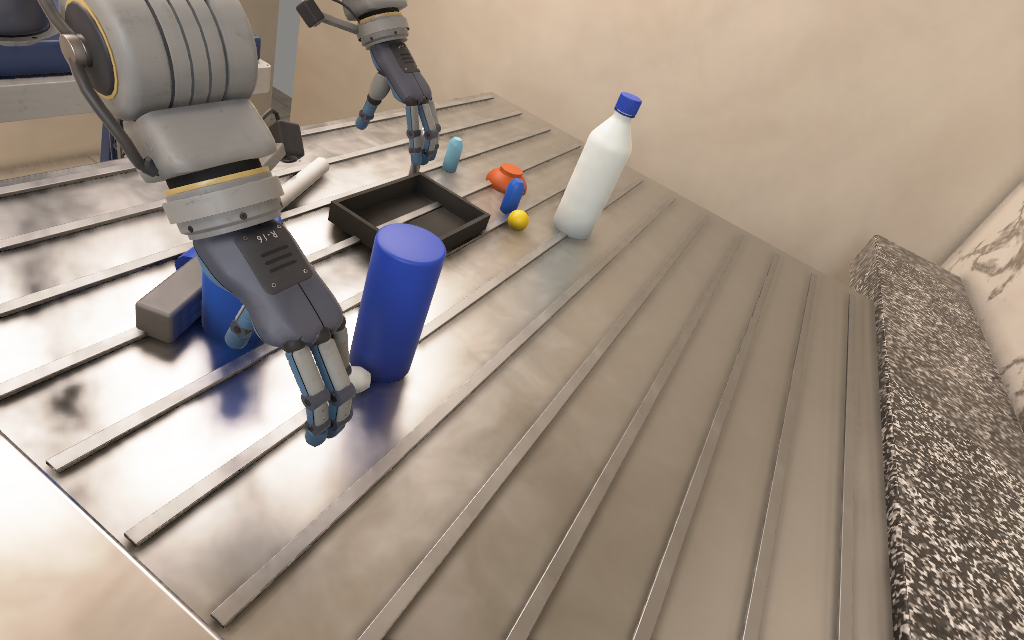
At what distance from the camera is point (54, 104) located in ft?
2.339

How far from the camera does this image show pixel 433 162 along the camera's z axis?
0.934m

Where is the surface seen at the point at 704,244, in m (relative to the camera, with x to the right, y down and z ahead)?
(0.358, -0.140, 1.054)

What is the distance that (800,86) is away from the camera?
1.545 meters

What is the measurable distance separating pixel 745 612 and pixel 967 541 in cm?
33.0

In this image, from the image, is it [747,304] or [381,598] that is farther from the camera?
[747,304]

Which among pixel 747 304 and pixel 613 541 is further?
pixel 747 304

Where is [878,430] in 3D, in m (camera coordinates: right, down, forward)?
(0.492, 0.148, 0.761)

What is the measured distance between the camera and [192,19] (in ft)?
0.954

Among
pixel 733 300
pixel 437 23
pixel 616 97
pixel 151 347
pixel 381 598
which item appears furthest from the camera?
pixel 437 23

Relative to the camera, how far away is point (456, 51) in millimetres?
1986

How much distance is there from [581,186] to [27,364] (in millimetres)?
666

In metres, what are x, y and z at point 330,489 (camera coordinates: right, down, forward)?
(-0.139, 0.130, 0.434)

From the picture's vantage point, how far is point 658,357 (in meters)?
0.719

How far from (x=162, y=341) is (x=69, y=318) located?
73 mm

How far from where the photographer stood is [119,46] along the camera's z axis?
0.270 meters

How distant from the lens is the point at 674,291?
0.871m

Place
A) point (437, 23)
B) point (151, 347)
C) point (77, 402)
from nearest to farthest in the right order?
1. point (77, 402)
2. point (151, 347)
3. point (437, 23)

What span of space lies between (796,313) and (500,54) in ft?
4.603

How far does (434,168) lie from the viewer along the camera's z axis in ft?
2.971

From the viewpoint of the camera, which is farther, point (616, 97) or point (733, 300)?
point (616, 97)

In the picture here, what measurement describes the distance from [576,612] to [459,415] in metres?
0.196

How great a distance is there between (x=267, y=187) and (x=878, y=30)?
1.652m
